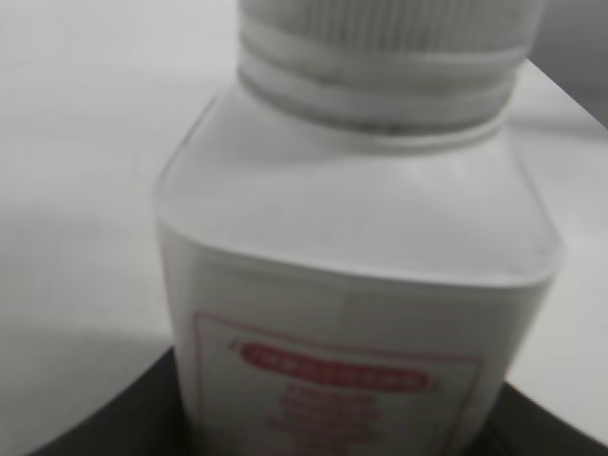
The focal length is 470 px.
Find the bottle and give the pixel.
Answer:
[355, 313]

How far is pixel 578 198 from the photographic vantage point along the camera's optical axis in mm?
246

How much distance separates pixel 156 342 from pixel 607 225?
0.210m

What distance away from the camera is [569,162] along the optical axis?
279mm

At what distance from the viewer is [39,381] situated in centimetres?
12.1

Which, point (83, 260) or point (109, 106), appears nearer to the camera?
point (83, 260)

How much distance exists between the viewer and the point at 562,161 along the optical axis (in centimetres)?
28.0

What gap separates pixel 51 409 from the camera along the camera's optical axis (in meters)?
0.115

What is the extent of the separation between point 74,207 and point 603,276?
215 millimetres

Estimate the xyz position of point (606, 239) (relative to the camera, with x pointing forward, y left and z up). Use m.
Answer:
(0.216, -0.138, -0.013)

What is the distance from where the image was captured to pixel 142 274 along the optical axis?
16.1cm

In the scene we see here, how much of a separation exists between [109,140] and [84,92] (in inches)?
2.45

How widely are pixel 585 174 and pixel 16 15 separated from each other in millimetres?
420

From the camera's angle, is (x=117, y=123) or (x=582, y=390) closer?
(x=582, y=390)

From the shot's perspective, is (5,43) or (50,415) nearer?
(50,415)

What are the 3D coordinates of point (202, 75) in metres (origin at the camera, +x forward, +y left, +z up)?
(0.328, 0.071, 0.096)

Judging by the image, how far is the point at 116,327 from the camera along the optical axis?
13.9 centimetres

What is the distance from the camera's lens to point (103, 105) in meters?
0.265
